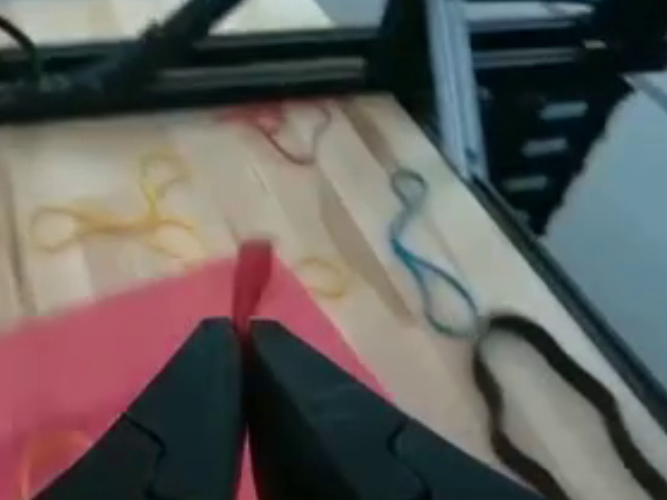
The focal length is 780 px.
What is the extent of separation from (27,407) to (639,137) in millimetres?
2180

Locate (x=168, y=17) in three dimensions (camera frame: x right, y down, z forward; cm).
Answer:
(-11.6, -16.4, 53.1)

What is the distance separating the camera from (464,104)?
58.1 cm

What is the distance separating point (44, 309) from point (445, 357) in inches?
8.79

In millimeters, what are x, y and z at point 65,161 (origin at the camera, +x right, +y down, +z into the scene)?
(-177, -59, 491)

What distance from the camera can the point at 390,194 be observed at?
1.786ft

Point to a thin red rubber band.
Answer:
(252, 288)

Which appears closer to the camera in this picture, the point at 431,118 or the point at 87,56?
the point at 87,56

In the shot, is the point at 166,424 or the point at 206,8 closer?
the point at 166,424

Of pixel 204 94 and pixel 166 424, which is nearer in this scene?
pixel 166 424

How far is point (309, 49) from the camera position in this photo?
61.6cm

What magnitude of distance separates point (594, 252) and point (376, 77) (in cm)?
137.5

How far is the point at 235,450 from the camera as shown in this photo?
0.073m

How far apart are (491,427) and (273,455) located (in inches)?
13.99

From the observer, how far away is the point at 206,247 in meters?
0.467

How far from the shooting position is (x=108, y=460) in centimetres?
6.4

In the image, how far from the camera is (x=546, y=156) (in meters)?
0.749

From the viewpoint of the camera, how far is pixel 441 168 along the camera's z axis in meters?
0.579
